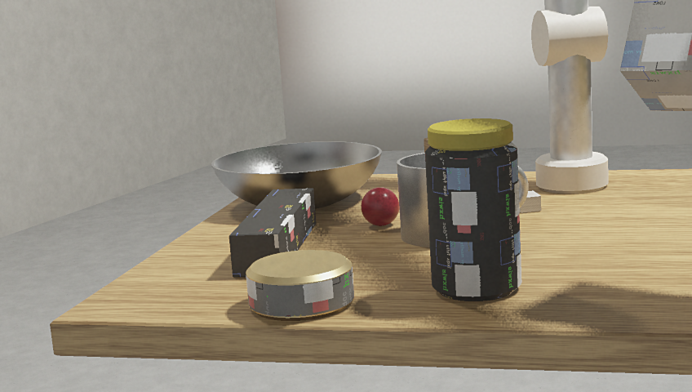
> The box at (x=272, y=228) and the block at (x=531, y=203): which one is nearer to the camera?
The box.
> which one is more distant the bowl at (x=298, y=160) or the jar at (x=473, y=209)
The bowl.
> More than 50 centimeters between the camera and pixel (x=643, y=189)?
Yes.
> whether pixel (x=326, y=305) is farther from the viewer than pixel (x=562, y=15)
No.
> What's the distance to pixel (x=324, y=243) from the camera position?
102.1 centimeters.
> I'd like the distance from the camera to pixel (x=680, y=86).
76.8 centimeters.
